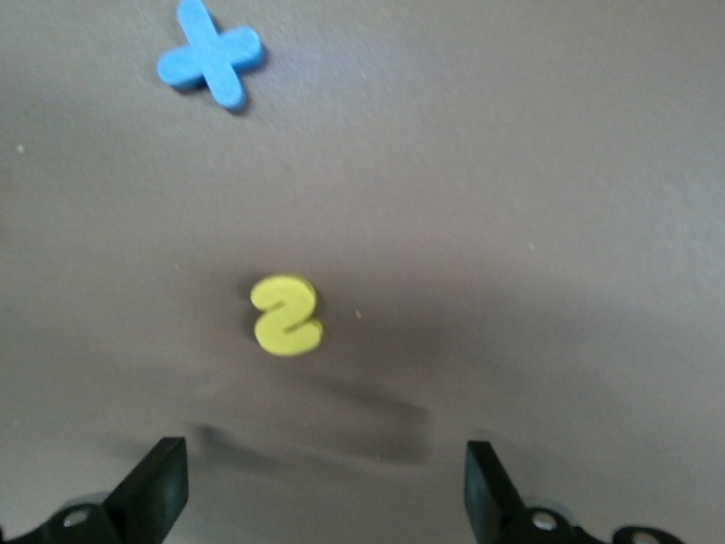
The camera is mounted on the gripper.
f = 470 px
Query: Can you tell if the point at (608, 308) is more than 31 centimeters away from the camera? (Y/N)
Result: N
Query: Looking at this photo, what's the depth of the point at (98, 153), in centimeters?
Result: 14.4
Query: What's the distance from my viewpoint to the point at (230, 345), in centimeters?
Result: 15.5
